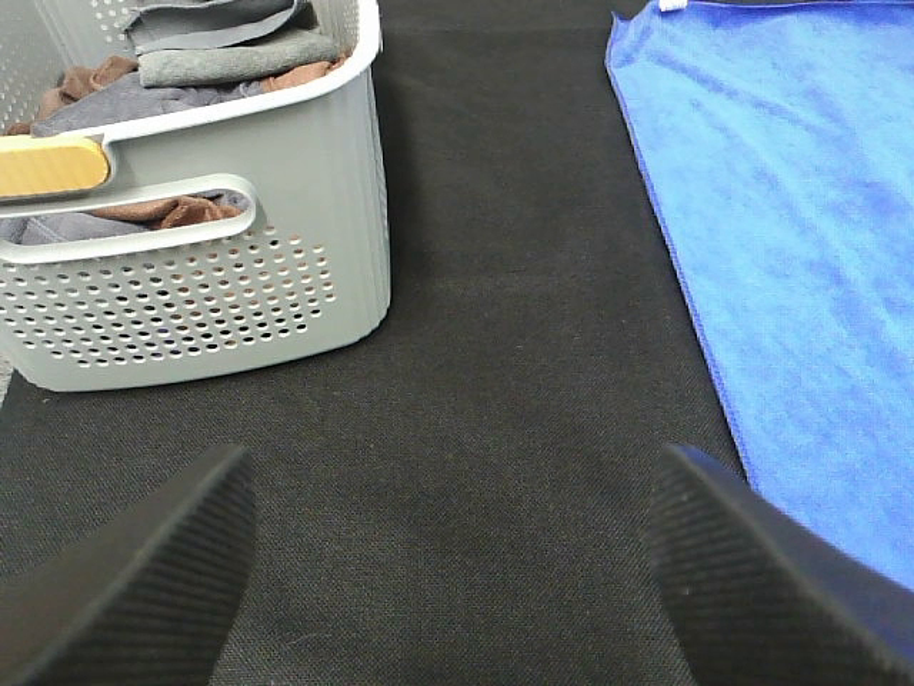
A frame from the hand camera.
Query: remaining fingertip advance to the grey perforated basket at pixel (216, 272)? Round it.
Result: I'd say 0.25 m.
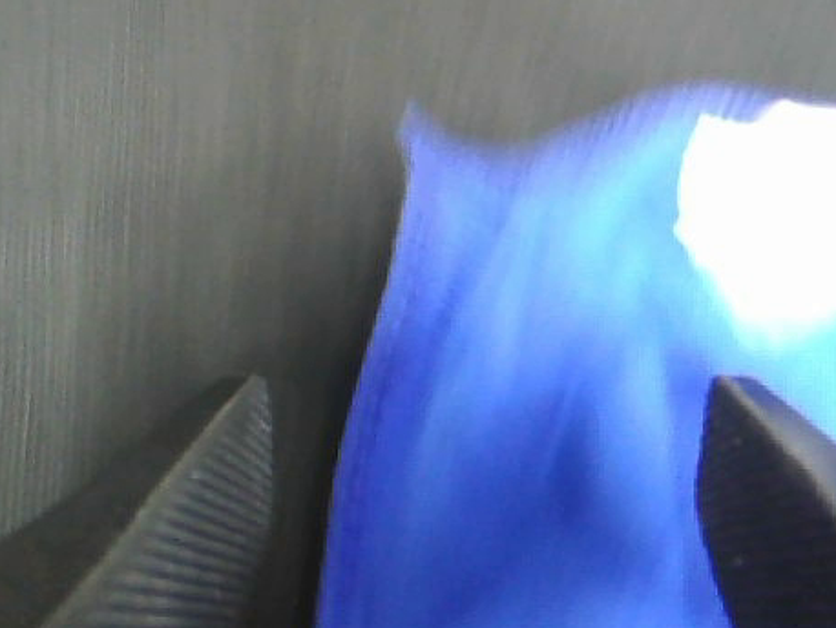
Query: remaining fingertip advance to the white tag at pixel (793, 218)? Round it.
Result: I'd say 0.05 m.
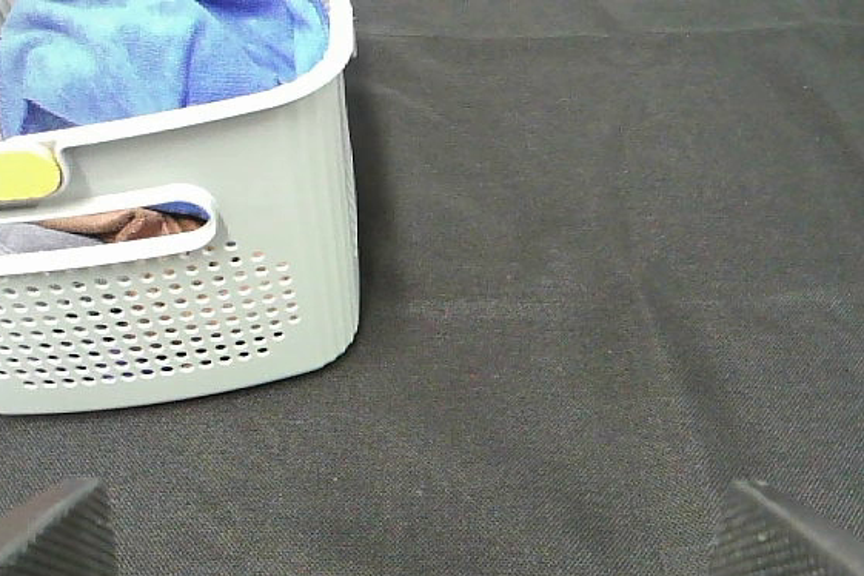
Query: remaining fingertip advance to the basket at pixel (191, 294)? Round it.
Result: I'd say 0.25 m.
